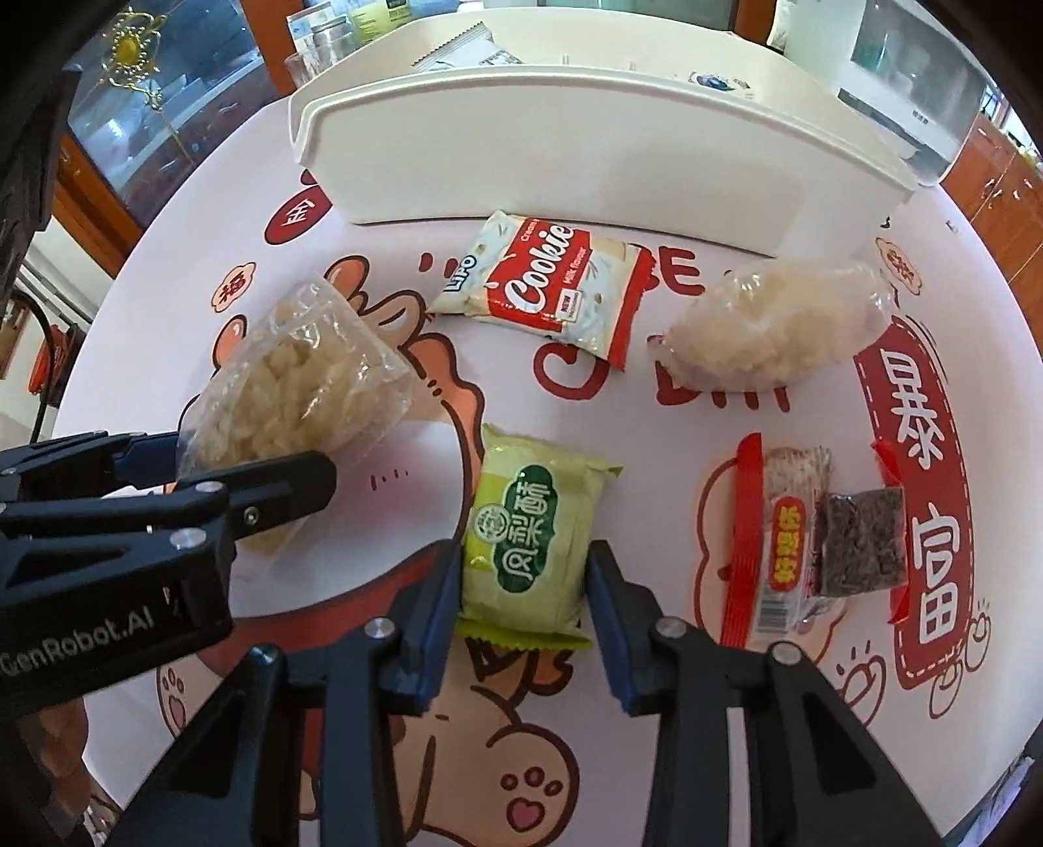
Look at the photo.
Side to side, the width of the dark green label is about 13 mm.
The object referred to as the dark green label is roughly 38 mm long.
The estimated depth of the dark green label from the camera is 113 mm.
